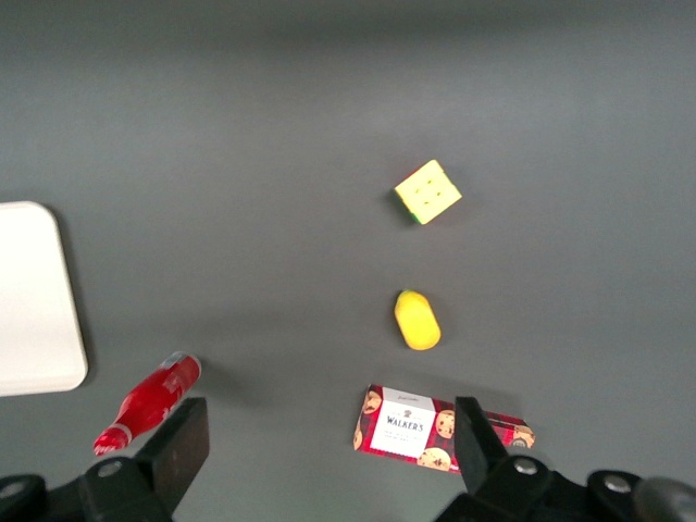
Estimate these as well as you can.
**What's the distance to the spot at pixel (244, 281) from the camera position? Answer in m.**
0.578 m.

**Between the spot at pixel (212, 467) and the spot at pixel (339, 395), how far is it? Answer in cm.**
22.7 cm.

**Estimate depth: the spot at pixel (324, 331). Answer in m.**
0.591 m.

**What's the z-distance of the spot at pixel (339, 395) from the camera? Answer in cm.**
60.9 cm.

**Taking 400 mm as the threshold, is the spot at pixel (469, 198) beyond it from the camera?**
Yes.

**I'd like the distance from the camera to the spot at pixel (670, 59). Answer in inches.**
20.9 in.

